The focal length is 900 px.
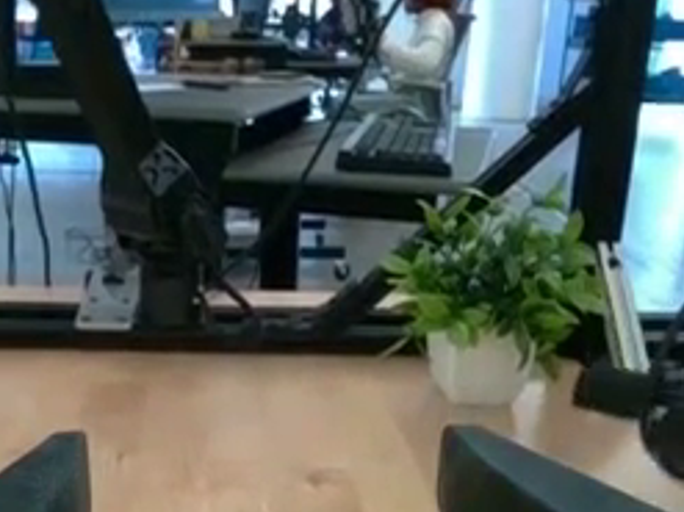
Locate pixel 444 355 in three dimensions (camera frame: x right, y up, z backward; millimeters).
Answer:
(74, -76, -698)

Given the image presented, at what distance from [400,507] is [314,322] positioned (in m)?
0.277

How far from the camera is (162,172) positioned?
0.729 m

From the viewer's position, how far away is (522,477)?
0.092 metres

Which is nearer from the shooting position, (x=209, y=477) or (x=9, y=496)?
(x=9, y=496)

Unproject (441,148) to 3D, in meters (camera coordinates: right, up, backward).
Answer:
(0.135, 0.153, -1.344)

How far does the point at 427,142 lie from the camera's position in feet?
4.556

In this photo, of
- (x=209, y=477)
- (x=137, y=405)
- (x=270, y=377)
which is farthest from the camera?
(x=270, y=377)

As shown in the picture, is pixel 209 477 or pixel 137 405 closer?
pixel 209 477

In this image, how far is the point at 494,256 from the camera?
686 millimetres

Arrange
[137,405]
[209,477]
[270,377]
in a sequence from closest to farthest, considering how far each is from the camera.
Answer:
[209,477] < [137,405] < [270,377]

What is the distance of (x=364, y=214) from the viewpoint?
126.9 cm

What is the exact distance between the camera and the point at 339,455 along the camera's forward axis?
61.2cm

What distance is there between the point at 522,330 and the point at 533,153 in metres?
0.180

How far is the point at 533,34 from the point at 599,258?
4.225 m

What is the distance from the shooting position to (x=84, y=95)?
67.3 cm

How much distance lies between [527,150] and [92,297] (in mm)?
400

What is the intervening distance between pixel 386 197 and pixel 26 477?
116.8 cm

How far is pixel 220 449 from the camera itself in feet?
1.983

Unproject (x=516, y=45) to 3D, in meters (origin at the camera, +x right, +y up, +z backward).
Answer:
(0.850, 1.059, -4.830)

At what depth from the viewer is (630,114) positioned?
765mm

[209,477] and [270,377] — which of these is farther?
[270,377]

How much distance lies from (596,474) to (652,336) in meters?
0.255
